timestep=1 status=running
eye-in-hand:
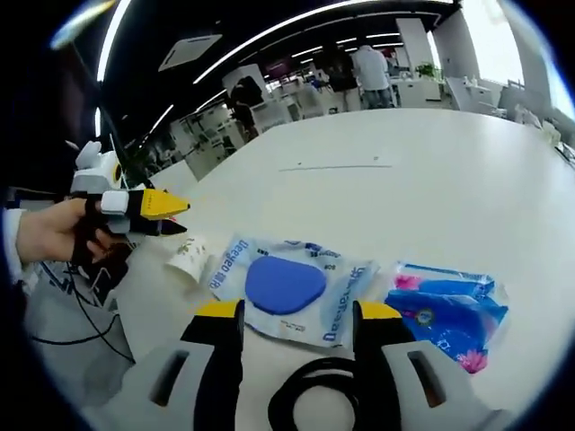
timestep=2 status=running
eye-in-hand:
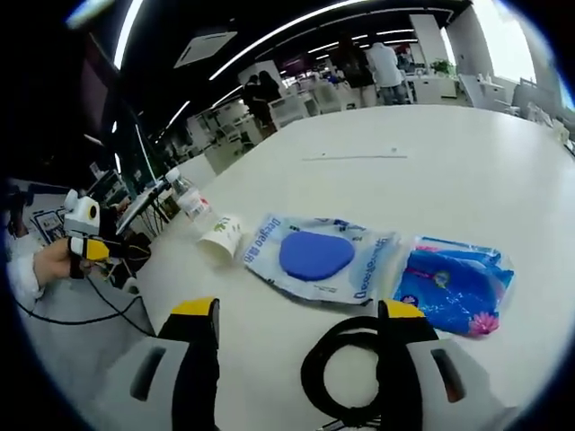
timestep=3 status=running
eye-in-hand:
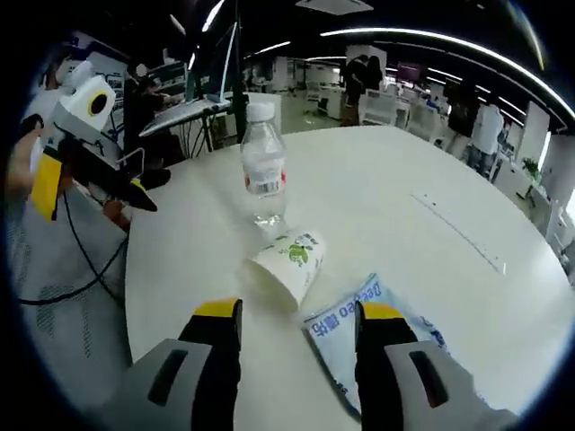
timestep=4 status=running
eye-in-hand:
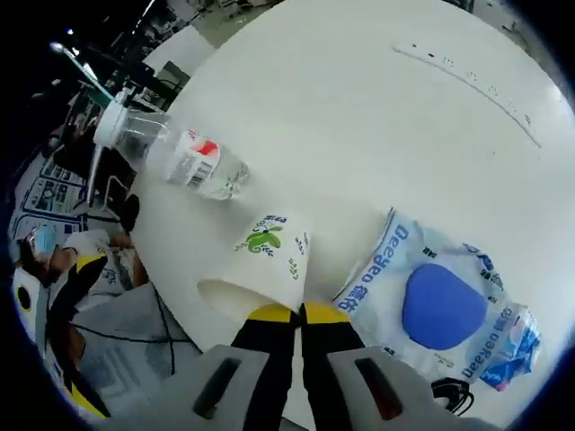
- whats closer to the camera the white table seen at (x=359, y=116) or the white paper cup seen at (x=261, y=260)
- the white paper cup
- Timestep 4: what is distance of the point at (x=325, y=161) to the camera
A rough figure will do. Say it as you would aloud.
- nineteen centimetres
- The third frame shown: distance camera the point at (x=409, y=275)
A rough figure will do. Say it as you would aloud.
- twenty-two centimetres
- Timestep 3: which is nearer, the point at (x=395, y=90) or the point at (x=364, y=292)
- the point at (x=364, y=292)
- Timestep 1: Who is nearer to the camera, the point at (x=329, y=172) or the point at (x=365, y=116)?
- the point at (x=329, y=172)
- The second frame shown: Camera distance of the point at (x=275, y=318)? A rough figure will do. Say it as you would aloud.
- twenty centimetres
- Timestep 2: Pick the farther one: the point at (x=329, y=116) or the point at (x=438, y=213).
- the point at (x=329, y=116)
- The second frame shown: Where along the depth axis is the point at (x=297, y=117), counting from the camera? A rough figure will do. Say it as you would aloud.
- two hundred sixty-five centimetres
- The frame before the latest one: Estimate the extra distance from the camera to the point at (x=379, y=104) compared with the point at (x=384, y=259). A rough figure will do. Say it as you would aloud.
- one hundred ninety-one centimetres
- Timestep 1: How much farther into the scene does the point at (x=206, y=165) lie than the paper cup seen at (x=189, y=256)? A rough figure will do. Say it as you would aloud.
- four hundred nine centimetres
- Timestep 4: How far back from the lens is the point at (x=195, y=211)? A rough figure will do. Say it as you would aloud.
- twenty-five centimetres
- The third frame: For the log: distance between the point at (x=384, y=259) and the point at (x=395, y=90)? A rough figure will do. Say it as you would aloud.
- three hundred fifty centimetres
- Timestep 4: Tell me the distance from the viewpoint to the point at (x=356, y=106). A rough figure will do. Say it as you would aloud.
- eighteen centimetres
